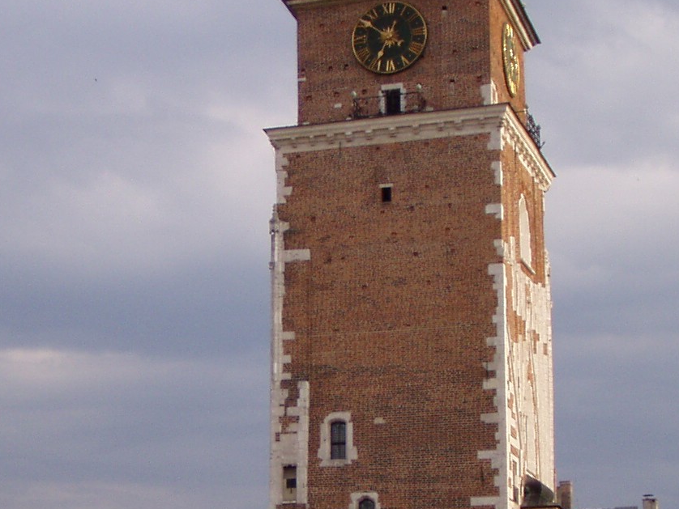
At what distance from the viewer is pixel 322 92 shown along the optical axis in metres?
53.6

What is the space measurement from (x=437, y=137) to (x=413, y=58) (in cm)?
287

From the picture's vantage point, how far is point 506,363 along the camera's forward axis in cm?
4950

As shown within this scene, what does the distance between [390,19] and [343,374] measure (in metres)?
11.5

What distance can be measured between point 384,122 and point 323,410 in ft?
30.0

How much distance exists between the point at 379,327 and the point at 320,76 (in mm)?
8642

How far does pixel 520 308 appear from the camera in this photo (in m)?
52.5

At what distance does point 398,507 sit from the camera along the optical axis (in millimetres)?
49165

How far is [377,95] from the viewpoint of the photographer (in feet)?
174

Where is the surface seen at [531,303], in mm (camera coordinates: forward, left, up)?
(54949, -6225, -1600)

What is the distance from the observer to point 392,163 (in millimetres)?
52133

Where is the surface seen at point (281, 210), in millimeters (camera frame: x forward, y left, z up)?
(52357, 1813, 1356)

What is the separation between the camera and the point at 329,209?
171ft

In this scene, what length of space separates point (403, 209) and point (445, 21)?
6.24 metres

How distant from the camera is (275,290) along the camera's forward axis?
5167 centimetres

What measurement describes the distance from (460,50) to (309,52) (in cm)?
485

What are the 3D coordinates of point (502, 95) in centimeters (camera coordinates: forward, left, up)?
(5373, -510, 496)

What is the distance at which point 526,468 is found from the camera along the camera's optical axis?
2034 inches
